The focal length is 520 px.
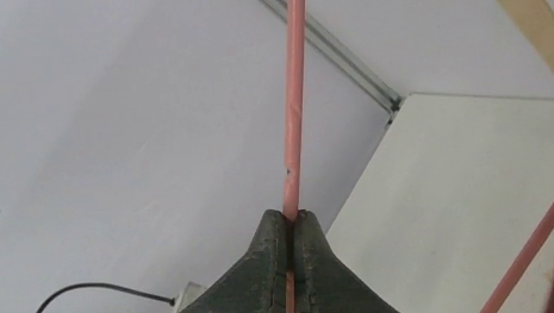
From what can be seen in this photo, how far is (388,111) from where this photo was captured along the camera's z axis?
3.236 ft

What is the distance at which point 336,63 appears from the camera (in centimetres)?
92.1

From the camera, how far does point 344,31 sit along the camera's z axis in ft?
2.79

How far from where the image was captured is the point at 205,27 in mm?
825

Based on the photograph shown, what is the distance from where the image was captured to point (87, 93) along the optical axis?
0.77 m

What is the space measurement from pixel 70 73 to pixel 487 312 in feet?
2.09

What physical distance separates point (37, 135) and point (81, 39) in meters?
0.15

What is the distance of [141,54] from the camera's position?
79.0cm

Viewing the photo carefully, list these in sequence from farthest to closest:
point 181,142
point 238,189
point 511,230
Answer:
point 238,189
point 181,142
point 511,230

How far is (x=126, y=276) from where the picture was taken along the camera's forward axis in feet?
2.73

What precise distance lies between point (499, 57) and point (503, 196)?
17.9cm

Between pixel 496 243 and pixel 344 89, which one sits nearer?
pixel 496 243

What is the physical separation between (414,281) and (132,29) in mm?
546

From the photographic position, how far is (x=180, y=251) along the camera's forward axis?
0.87 metres

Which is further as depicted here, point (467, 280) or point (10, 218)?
point (10, 218)

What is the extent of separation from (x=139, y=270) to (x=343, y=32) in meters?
0.52

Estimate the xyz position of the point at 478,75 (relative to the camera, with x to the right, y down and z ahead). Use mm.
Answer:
(288, -116, 724)

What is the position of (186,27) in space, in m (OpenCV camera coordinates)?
(-0.141, -0.202, 0.813)

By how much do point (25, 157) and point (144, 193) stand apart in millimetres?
178

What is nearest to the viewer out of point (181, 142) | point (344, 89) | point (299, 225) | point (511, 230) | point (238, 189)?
point (299, 225)

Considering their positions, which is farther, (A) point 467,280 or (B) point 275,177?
(B) point 275,177

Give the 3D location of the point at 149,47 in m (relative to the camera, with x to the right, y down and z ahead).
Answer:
(-0.194, -0.167, 0.794)

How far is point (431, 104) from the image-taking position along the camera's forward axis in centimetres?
85.8
